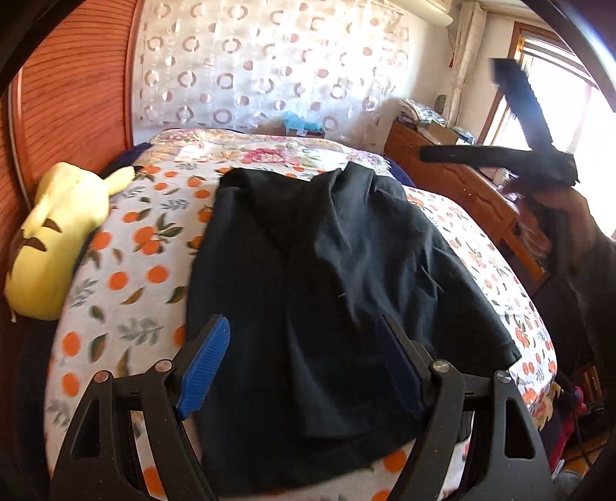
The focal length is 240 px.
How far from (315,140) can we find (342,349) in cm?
136.0

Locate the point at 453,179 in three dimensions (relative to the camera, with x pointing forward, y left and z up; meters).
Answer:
(1.370, -1.067, 0.564)

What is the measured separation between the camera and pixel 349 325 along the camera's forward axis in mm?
179

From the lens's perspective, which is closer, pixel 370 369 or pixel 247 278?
pixel 370 369

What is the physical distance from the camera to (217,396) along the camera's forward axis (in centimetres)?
12.9

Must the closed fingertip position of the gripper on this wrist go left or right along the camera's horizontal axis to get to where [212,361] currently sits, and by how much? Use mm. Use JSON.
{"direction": "left", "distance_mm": 37}

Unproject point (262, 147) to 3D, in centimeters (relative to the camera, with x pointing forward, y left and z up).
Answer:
(108.4, 19.6, 55.8)

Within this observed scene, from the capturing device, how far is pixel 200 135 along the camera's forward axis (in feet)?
3.43

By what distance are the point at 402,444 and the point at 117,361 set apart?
216 mm

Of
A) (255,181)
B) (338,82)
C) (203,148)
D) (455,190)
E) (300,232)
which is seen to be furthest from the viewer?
(338,82)

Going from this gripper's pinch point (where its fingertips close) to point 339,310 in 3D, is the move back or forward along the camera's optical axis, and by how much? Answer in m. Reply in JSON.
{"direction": "forward", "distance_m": 0.055}

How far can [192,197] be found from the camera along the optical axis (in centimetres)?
26.7

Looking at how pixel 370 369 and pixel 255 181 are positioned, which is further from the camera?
pixel 255 181

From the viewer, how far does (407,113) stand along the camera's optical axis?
168.6cm

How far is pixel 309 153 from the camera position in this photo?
1.14m

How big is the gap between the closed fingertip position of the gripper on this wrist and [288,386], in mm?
54

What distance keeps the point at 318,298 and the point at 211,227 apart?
12.3cm

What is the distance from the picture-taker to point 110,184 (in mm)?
442

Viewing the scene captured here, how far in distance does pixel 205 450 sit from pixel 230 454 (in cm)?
1.5

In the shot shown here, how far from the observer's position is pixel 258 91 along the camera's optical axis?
60.74 inches

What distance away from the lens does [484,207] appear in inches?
45.46

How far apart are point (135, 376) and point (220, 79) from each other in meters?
2.06

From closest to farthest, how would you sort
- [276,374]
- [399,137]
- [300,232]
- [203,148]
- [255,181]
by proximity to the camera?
[276,374] < [300,232] < [255,181] < [203,148] < [399,137]

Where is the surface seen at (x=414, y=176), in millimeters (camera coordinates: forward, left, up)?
(1750, -930, 688)

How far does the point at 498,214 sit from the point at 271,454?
1582 mm

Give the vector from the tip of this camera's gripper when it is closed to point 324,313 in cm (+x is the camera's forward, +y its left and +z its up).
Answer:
(5.6, -1.8, -0.8)

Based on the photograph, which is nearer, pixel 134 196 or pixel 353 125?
pixel 134 196
